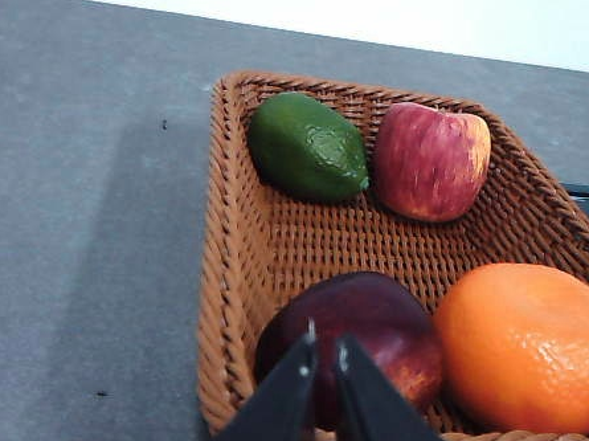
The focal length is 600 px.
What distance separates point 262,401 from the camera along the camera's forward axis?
3.82 inches

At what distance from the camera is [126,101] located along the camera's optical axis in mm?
480

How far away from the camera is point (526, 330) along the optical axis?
0.719 feet

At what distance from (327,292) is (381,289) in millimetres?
21

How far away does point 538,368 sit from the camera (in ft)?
0.695

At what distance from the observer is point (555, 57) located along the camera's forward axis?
0.771 metres

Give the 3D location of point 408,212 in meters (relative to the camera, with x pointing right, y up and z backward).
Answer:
(0.068, 0.005, -0.355)

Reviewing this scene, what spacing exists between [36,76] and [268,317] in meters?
0.327

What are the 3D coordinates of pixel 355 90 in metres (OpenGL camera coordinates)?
(0.042, 0.089, -0.410)

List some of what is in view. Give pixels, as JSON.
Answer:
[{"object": "basket", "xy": [420, 292]}]

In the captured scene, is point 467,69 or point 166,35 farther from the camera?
point 467,69

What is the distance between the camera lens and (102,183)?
1.243 feet

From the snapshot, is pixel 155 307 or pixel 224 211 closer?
pixel 224 211

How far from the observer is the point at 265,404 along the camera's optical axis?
9.6 cm

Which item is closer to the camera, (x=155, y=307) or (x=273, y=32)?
(x=155, y=307)

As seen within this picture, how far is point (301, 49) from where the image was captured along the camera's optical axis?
0.667 meters

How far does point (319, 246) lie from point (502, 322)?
13.4 cm

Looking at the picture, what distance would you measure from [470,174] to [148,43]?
38.6cm
